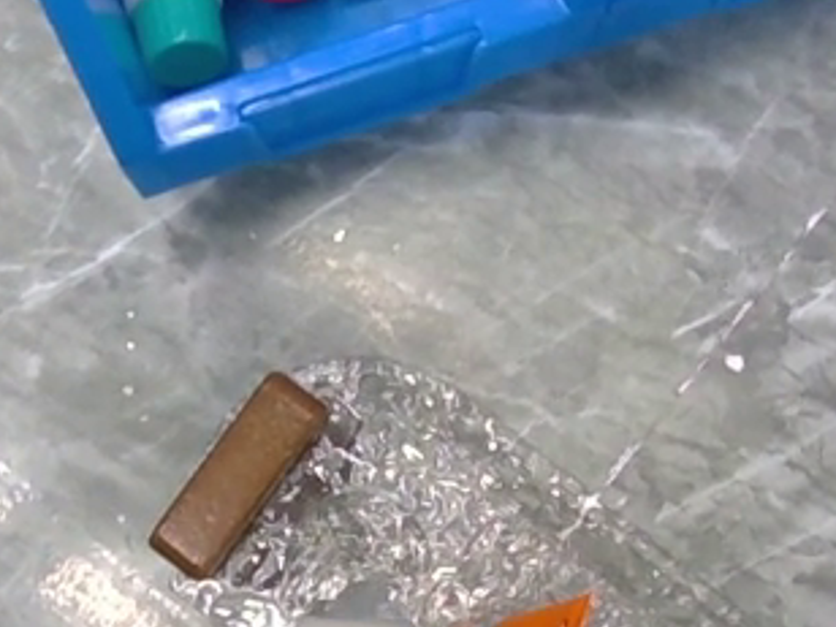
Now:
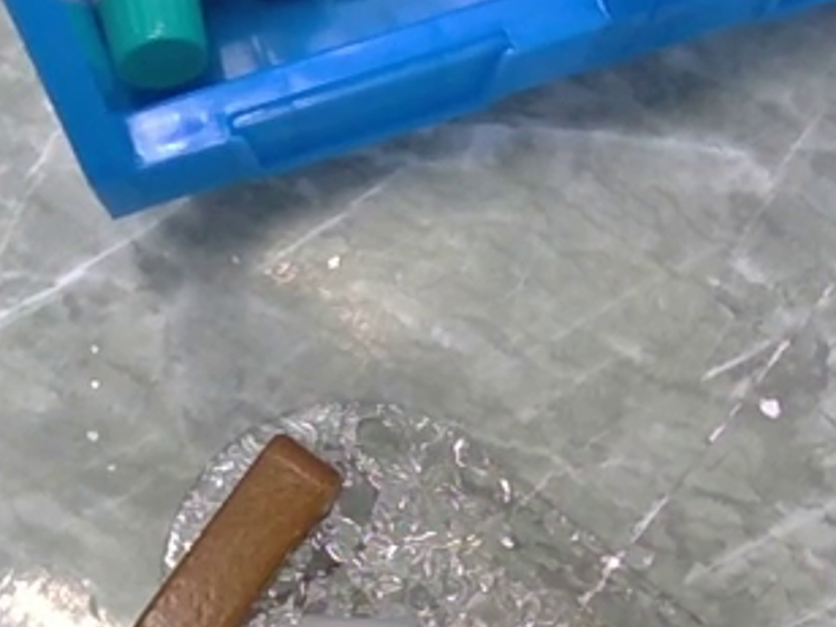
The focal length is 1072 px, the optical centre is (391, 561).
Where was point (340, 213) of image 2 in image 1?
[345, 192]
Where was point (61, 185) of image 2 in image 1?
[101, 172]
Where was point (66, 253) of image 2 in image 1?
[106, 232]
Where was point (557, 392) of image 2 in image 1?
[539, 349]
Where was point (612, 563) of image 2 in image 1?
[588, 502]
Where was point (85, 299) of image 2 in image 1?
[122, 272]
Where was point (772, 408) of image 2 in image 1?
[736, 363]
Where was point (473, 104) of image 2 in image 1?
[457, 92]
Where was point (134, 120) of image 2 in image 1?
[157, 111]
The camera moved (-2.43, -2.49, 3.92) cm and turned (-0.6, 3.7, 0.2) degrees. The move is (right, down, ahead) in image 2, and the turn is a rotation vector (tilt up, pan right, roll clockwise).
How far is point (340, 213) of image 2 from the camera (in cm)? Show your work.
In image 1: (345, 192)
Lens distortion: small
Corrected for the turn = (345, 192) rotated by (0.6, -3.7, -0.2) degrees = (274, 178)
Parallax in x = 274 − 340 = -66 px
Pixels from centre = 274 − 391 = -117 px
Depth = (focal length × move right − pixels from centre × move ahead) / parallax = (1072 × (-2.43) − (-117) × 3.92) / (-66) = (-2604.96 − (-458.64)) / (-66) = -2146.32 / (-66) = 32.5 cm
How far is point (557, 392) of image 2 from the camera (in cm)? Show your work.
In image 1: (539, 349)
Lens distortion: small
Corrected for the turn = (539, 349) rotated by (0.6, -3.7, -0.2) degrees = (468, 338)
Parallax in x = 468 − 557 = -89 px
Pixels from centre = 468 − 391 = 77 px
Depth = (focal length × move right − pixels from centre × move ahead) / parallax = (1072 × (-2.43) − 77 × 3.92) / (-89) = (-2604.96 − 301.84) / (-89) = -2906.8 / (-89) = 32.7 cm
